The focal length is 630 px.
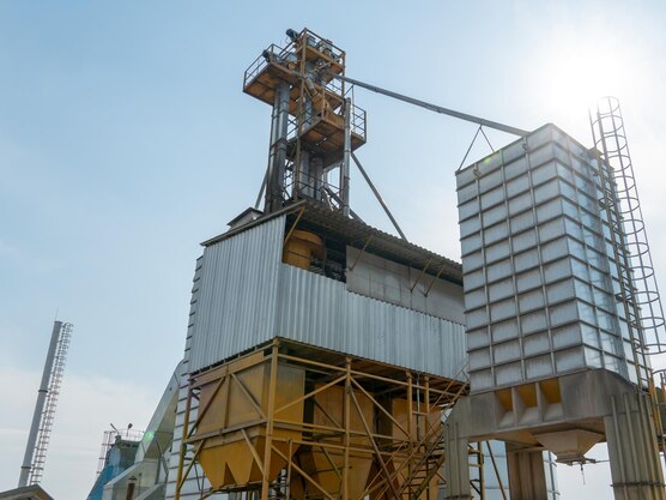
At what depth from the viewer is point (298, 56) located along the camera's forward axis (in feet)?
104

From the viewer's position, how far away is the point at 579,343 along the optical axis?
14.4 metres

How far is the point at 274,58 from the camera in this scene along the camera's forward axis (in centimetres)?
3079

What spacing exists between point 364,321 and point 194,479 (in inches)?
408

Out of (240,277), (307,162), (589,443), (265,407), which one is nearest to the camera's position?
(589,443)

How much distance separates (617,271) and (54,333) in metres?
49.7

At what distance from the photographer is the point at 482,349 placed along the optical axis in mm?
16845

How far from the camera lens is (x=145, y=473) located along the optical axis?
124 feet

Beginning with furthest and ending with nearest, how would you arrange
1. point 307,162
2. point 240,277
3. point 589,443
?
point 307,162
point 240,277
point 589,443

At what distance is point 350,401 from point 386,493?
137 inches

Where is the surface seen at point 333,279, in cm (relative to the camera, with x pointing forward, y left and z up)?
(2184, -2, -104)

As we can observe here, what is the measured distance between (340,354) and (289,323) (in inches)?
87.5

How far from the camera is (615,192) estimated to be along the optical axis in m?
17.4

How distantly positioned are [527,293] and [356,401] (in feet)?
24.0

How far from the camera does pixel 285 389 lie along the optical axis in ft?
63.5

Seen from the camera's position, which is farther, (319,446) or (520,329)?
(319,446)

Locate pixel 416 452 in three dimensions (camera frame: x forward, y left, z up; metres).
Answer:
(21.37, -2.84, -6.90)

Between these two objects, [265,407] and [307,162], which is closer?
[265,407]

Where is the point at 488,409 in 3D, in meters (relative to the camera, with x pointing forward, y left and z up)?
(15.96, -3.96, -4.06)

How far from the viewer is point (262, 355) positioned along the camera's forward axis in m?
19.7

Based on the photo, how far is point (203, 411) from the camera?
70.6 ft

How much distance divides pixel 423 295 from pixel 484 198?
23.6 feet

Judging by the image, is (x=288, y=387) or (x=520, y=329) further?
(x=288, y=387)
